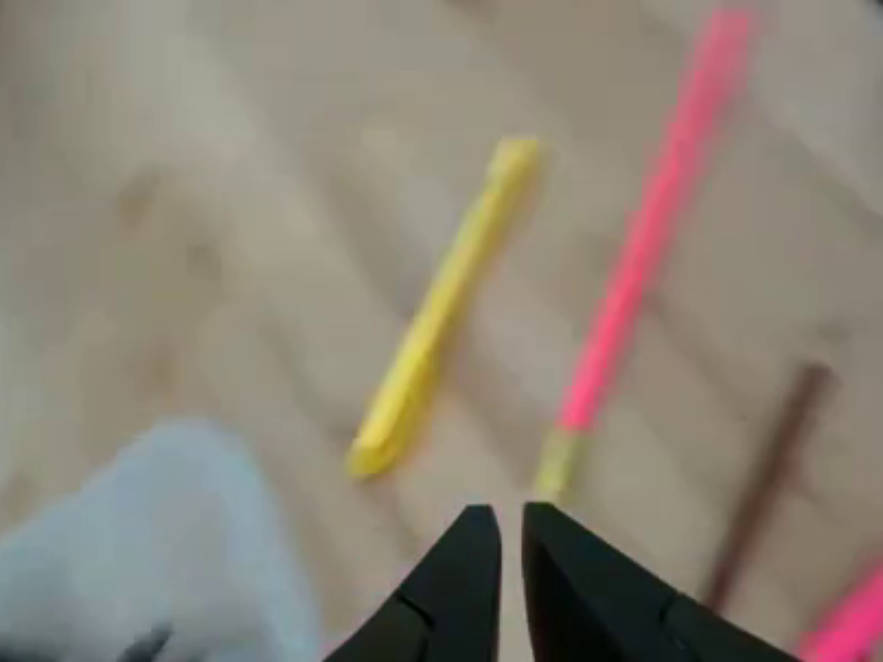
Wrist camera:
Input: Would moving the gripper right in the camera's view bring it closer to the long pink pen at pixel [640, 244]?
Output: Yes.
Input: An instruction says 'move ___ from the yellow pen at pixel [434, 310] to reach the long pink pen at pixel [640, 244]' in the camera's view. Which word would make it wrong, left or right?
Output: Left.
